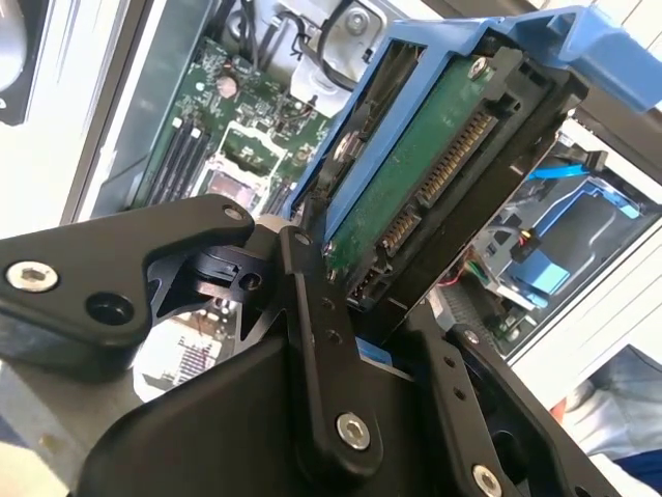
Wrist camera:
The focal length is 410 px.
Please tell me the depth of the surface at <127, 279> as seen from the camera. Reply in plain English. The image puts the surface at <127, 279> at a depth of 73 mm.
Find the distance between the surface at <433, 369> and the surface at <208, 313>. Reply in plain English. The surface at <433, 369> and the surface at <208, 313> are 494 mm apart.
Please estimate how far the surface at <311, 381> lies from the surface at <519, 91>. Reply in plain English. distance from the surface at <311, 381> to the surface at <519, 91> is roughly 75 mm
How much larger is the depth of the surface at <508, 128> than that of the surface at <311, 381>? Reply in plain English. The surface at <508, 128> is farther from the camera than the surface at <311, 381> by 21 mm.
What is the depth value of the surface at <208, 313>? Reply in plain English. The z-distance from the camera to the surface at <208, 313> is 547 mm.
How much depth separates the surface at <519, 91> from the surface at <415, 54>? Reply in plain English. Relative to the camera, the surface at <415, 54> is deeper than the surface at <519, 91> by 45 mm.
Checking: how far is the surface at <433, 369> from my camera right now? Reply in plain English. Seen from the camera, the surface at <433, 369> lies at a depth of 93 mm.
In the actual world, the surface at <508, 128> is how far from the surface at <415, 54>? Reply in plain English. The distance of the surface at <508, 128> from the surface at <415, 54> is about 57 mm.
